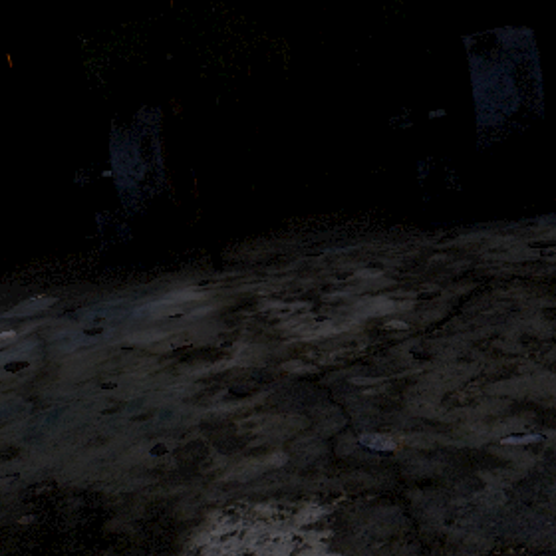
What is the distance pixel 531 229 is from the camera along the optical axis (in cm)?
639

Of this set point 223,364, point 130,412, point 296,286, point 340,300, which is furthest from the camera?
point 296,286

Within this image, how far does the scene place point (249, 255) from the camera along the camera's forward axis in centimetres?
751

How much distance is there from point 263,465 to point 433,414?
33.3 inches

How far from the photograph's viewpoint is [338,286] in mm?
5463

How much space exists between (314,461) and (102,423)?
4.40 feet

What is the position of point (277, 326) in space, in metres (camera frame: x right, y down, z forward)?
(-0.03, 0.37, 4.66)

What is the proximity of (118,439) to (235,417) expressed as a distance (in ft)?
2.04

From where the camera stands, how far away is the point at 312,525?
2.28 m

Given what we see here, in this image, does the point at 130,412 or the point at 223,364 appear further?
the point at 223,364

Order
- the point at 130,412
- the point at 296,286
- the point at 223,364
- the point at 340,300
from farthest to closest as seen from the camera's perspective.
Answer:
the point at 296,286 → the point at 340,300 → the point at 223,364 → the point at 130,412

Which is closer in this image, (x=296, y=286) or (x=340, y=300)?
(x=340, y=300)

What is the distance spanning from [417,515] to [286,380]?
1478 millimetres

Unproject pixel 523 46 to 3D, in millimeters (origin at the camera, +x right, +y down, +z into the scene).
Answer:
(2390, -2260, 6690)

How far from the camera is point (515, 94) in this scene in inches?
260

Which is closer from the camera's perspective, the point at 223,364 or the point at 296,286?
the point at 223,364

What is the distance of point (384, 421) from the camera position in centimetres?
298

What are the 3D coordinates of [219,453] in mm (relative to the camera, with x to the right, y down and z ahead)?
(-283, 827, 2901)

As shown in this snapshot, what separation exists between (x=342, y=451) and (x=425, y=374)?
2.87 ft

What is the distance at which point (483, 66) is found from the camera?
6.70m

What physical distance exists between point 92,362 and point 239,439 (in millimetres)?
1916

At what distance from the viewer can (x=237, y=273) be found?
6.66m

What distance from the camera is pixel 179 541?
7.51 feet
